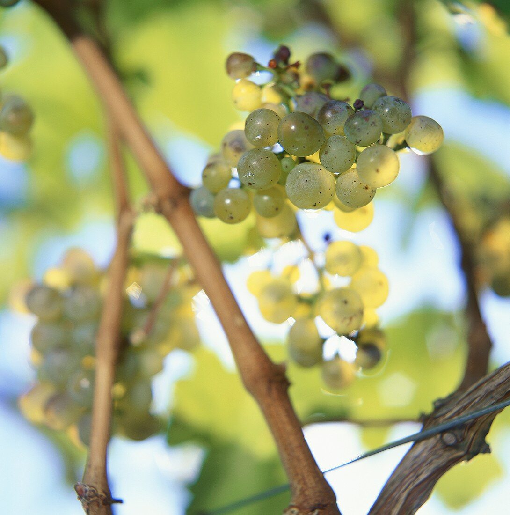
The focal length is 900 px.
Q: What is the distance between point column 247, row 105 and the green grape at pixel column 304, row 343, measured point to point? Answer in a sentence.
A: Going straight from point column 247, row 105 to the green grape at pixel column 304, row 343 covers 0.080 m.
Q: distance from camera to the green grape at pixel column 304, row 343? Answer in a sentence.
A: From the viewpoint of this photo, the green grape at pixel column 304, row 343 is 0.298 m away.
Q: Compare point column 289, row 139 with the grape bunch at pixel column 78, row 338: which one is closer to the camera? Answer in a sentence.
A: Comparing point column 289, row 139 and the grape bunch at pixel column 78, row 338, the smaller distance from the camera belongs to point column 289, row 139.
Q: Depth-wise, which is further back, point column 247, row 105 or point column 415, row 358? Answer in a sentence.
A: For point column 247, row 105 versus point column 415, row 358, the deeper object is point column 415, row 358.
Q: Tell me how far into the scene point column 140, row 407 sits, measured from the camera. Answer in a sentence.
A: From where the picture was taken, point column 140, row 407 is about 0.326 m away.
